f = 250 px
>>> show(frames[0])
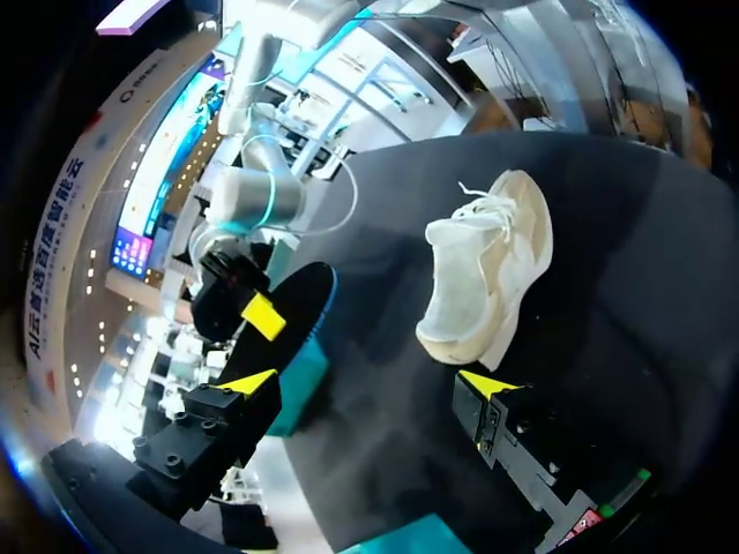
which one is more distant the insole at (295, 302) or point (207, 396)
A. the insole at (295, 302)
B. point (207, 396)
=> A. the insole at (295, 302)
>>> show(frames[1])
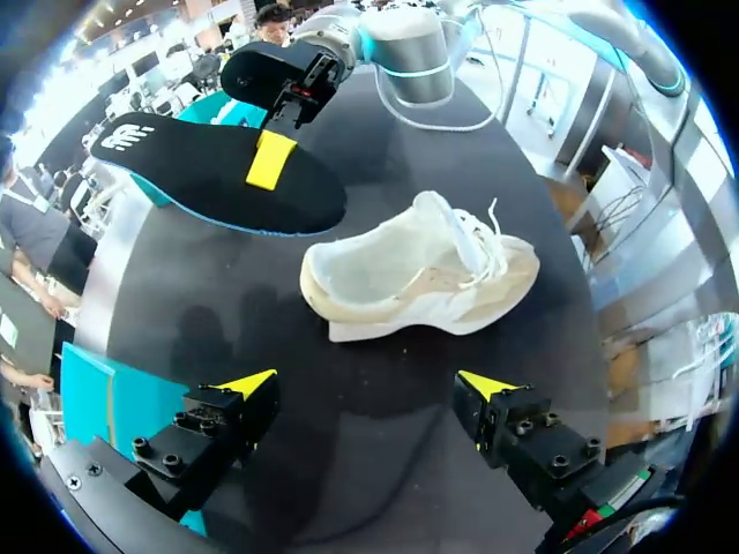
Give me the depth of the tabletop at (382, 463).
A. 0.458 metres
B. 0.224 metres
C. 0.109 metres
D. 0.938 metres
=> B. 0.224 metres
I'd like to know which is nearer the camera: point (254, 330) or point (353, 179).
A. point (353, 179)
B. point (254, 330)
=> B. point (254, 330)
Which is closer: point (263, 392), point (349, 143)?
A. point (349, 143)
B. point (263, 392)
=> B. point (263, 392)
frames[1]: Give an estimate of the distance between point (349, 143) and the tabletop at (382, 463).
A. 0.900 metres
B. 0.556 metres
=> B. 0.556 metres
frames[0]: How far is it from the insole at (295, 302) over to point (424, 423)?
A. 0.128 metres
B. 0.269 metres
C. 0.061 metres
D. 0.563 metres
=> B. 0.269 metres
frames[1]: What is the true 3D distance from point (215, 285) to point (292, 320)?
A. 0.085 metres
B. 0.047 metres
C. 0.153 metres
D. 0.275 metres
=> C. 0.153 metres
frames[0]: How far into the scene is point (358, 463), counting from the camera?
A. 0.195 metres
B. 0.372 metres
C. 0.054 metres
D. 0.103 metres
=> B. 0.372 metres
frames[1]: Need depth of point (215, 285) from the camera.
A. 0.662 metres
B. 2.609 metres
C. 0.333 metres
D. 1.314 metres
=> C. 0.333 metres
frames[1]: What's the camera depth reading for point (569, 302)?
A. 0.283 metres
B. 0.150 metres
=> A. 0.283 metres
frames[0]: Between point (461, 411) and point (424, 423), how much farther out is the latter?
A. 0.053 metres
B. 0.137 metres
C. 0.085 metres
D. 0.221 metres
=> D. 0.221 metres
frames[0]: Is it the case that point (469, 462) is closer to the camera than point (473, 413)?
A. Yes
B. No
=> B. No
